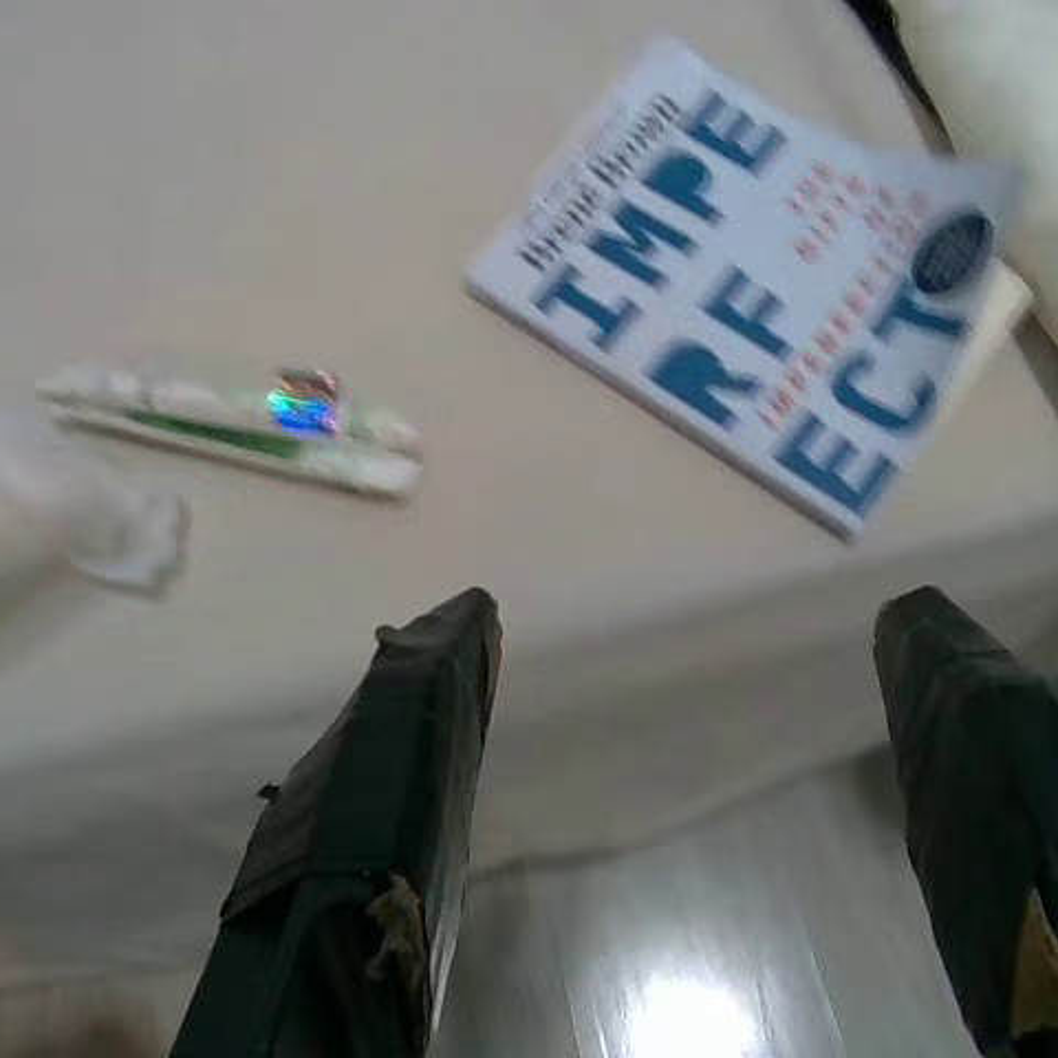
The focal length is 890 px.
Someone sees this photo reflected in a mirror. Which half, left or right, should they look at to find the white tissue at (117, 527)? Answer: Right.
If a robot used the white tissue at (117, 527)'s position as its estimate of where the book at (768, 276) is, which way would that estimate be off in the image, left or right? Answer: Left.
